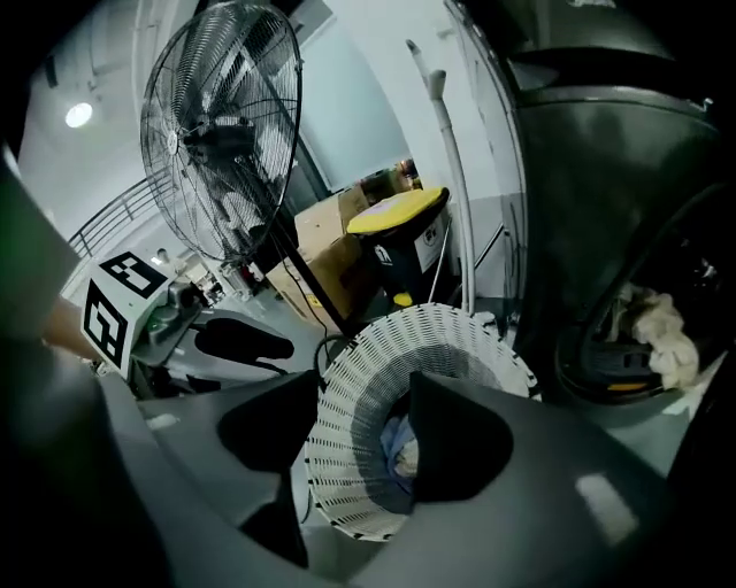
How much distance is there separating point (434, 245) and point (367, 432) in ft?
2.458

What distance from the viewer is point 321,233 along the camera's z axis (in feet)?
3.517

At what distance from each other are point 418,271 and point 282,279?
0.768 metres

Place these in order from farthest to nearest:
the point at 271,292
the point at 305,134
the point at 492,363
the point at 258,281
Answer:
the point at 258,281 > the point at 271,292 > the point at 305,134 > the point at 492,363

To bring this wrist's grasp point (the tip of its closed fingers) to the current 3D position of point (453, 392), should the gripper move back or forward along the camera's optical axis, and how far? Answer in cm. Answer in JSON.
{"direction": "back", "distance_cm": 5.2}

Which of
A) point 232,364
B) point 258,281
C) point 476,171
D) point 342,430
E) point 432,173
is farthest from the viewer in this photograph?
point 258,281

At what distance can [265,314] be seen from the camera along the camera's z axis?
195.7cm

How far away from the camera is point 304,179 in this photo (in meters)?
1.452

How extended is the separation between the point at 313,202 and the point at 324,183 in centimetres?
25.7

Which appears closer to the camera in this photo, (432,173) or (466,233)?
(466,233)

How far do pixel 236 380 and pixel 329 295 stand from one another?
80.1 centimetres

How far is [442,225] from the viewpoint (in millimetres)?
753

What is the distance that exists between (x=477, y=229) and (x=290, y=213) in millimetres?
1982

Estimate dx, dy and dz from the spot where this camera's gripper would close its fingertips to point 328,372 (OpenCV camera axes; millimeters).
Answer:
(-70, 121, 238)

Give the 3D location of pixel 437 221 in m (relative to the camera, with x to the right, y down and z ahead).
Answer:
(0.326, -0.313, 0.723)

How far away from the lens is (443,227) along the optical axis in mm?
765

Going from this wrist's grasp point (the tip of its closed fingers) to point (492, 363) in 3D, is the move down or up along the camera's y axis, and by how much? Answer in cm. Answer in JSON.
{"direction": "down", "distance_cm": 9.5}

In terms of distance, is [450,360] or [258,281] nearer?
[450,360]

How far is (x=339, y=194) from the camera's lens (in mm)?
952

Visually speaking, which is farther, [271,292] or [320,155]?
[271,292]

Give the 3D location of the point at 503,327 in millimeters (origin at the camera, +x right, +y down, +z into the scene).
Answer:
(576, 156, 610)

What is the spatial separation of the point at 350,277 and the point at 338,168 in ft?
3.221

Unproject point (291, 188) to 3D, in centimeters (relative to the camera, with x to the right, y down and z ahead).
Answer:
(-77.7, -107.7, 161.8)

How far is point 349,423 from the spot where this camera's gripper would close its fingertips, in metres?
0.364

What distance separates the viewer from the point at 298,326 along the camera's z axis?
56.45 inches

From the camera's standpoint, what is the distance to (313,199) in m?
1.572

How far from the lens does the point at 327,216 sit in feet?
3.327
